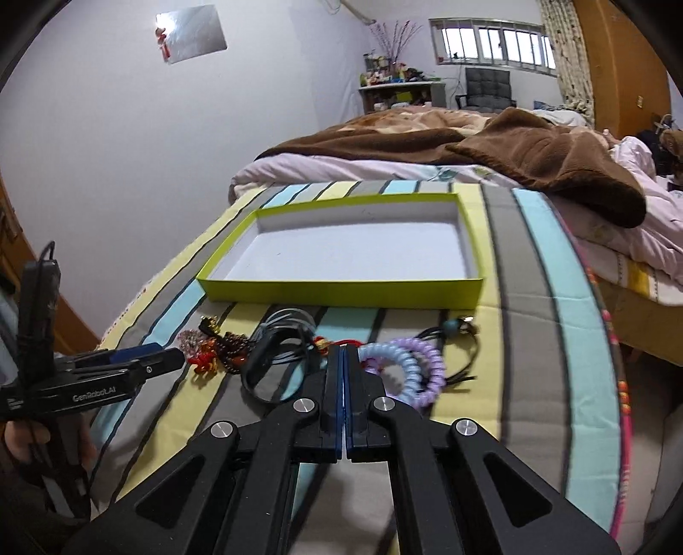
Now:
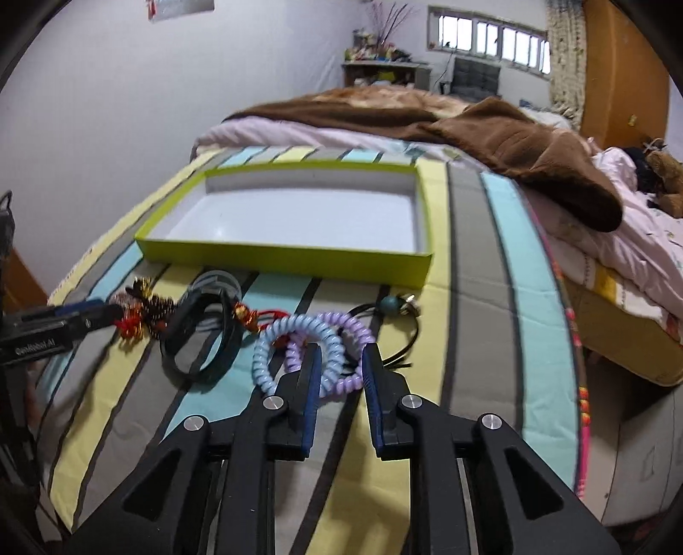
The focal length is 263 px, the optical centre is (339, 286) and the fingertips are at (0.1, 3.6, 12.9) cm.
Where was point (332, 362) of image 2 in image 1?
[410, 381]
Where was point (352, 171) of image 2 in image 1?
[396, 203]
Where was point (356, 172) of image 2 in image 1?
[400, 204]
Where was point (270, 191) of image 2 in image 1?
[322, 228]
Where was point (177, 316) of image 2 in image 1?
[256, 351]
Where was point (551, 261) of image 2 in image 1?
[585, 268]
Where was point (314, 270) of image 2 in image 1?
[379, 302]
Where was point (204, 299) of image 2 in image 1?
[280, 334]
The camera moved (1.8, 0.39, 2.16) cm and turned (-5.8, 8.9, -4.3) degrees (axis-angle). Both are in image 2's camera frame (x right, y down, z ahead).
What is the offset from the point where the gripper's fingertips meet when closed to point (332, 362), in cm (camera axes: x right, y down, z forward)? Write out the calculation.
In image 1: (410, 381)
Lens distortion: too large to triangulate
Depth by eye: about 13.4 cm
Right of the camera = (x - centre x) * depth / focal length = (332 - 339) * 13.4 / 263 = -0.4 cm
Down from the camera = (y - centre y) * depth / focal length = (362 - 286) * 13.4 / 263 = 3.9 cm
From the fingertips = (right, down, depth) - fingertips = (-0.4, 3.9, 13.4) - (0.1, 3.6, 12.9) = (-0.5, 0.3, 0.5) cm
Is that point where the fingertips would close? yes
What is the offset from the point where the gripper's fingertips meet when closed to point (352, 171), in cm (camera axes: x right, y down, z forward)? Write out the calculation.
In image 1: (396, 203)
Lens distortion: too large to triangulate
Depth by eye: about 27.6 cm
Right of the camera: about 1.4 cm
Down from the camera: about -13.0 cm
From the fingertips = (right, down, depth) - fingertips = (1.4, -13.0, 27.6) - (0.1, 3.6, 12.9) = (1.3, -16.6, 14.7) cm
Is that point where the fingertips would close? no
